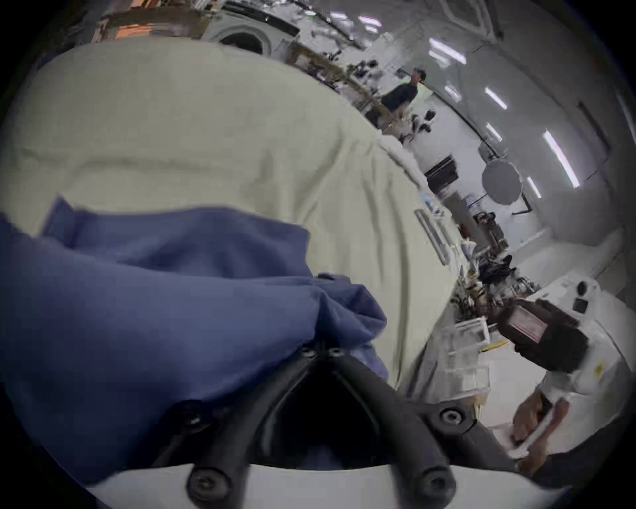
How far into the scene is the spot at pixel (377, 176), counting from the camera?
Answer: 13.5 in
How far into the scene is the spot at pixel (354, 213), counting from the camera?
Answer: 8.5 in
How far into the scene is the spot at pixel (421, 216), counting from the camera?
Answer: 15.9 in
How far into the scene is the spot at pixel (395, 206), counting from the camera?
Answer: 12.7 in
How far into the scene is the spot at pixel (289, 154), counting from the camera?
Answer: 7.3 in
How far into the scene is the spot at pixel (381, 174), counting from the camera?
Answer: 14.3 in
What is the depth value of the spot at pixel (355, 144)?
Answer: 14.2 in
